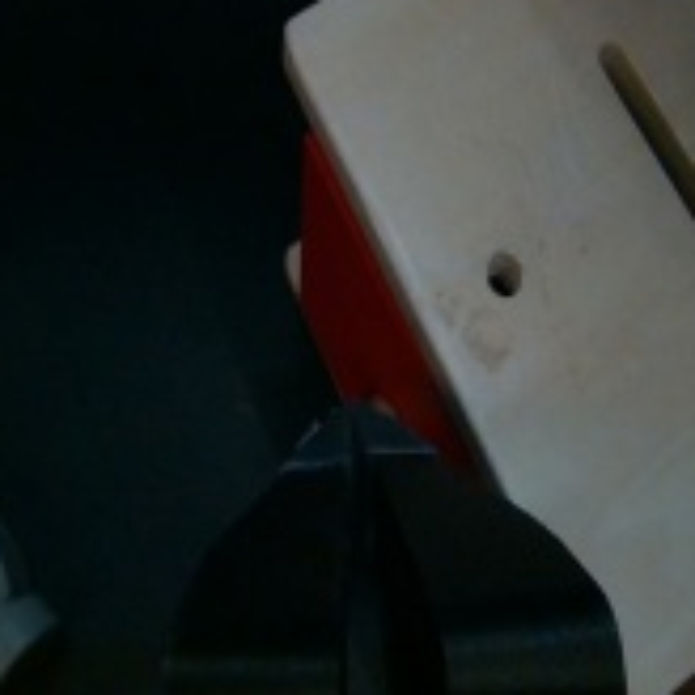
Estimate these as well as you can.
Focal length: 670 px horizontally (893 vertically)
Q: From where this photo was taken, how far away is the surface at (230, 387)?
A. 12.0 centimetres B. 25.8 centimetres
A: B
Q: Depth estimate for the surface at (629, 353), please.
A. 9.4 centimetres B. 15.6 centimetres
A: B
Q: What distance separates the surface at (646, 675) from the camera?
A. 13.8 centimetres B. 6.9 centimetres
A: A
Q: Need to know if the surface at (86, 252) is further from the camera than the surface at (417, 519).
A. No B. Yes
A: B
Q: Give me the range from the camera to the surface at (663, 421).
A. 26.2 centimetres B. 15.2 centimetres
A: B
